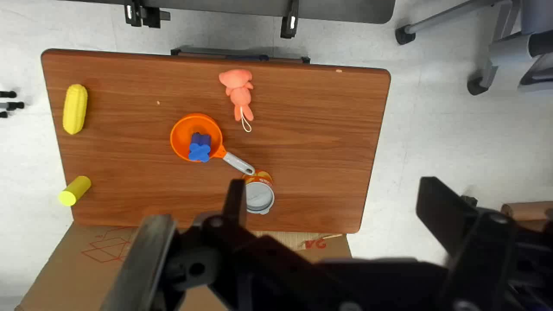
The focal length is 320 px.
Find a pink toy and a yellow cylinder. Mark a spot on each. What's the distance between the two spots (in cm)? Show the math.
Pink toy: at (235, 78), depth ≈ 51.3 cm
Yellow cylinder: at (70, 195), depth ≈ 55.4 cm
Gap in the image plane ≈ 35.2 cm
Depth gap = 55.4 − 51.3 = 4.1 cm
Total distance = √(gap in the image plane² + depth gap²) = √(35.2² + 4.1²) = 35.4 cm
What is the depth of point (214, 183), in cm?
61.8
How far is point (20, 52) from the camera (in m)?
1.188
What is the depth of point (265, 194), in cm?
57.0
